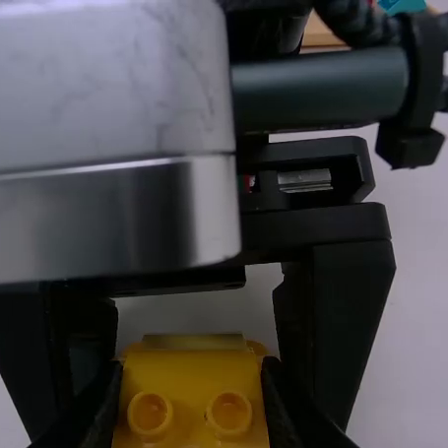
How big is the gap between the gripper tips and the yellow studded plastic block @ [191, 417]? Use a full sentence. From the fingertips, the distance to the yellow studded plastic block @ [191, 417] comes to 0.009 meters.
